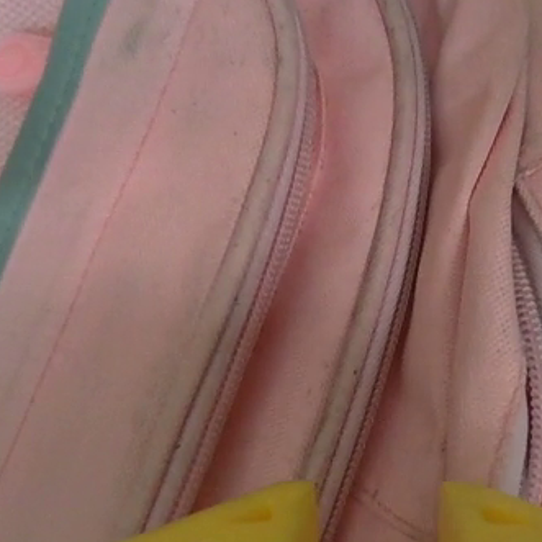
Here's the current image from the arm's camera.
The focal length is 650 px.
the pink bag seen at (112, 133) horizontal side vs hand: Left
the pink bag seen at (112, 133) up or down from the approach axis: Up
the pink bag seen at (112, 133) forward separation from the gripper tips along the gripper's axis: 6 cm
